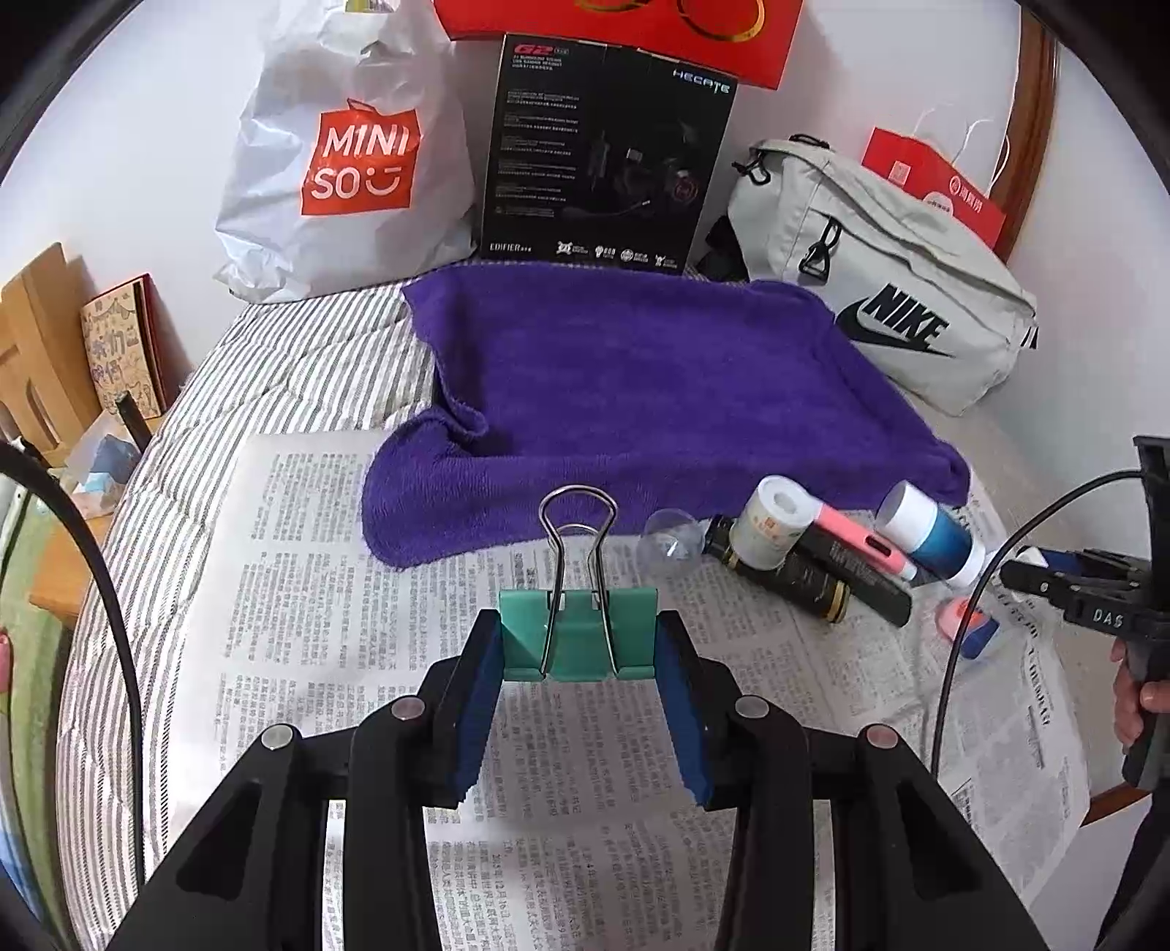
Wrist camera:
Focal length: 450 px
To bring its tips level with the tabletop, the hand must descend 3.8 centimetres.
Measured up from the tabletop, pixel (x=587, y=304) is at 1.7 centimetres.
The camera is 15.9 centimetres above the tabletop.
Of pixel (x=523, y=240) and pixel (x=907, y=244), pixel (x=907, y=244) is higher.
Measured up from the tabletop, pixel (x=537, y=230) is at 3.9 centimetres.
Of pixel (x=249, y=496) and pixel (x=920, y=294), pixel (x=249, y=496) is lower.
